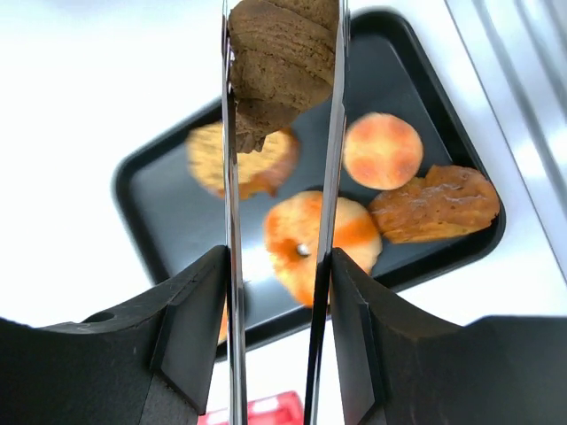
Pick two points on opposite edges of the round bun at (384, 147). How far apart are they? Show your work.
True size ≈ 6.4 cm
Endpoints: (378, 188), (389, 114)
Size in the image = sqrt((389 - 378)^2 + (188 - 114)^2) = 75 px
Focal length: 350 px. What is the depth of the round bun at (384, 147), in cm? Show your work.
Distance from the camera = focal length * true size / size in the image = 350 * 6.4 / 75 = 29.9 cm
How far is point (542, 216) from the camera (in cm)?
30.4
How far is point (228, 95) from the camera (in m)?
0.180
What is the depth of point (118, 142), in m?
0.395
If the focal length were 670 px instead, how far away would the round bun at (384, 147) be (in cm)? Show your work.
Distance from the camera = focal length * true size / size in the image = 670 * 6.4 / 75 = 57.2 cm
